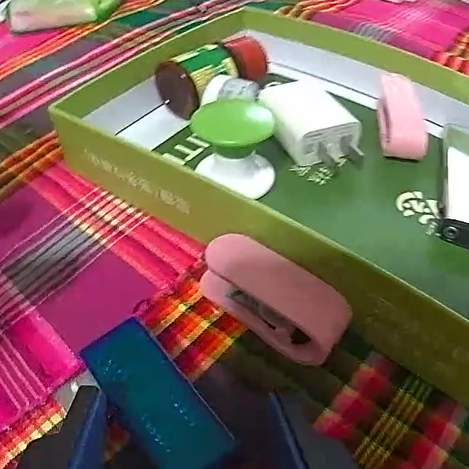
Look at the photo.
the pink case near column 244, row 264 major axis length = 4.6 centimetres.
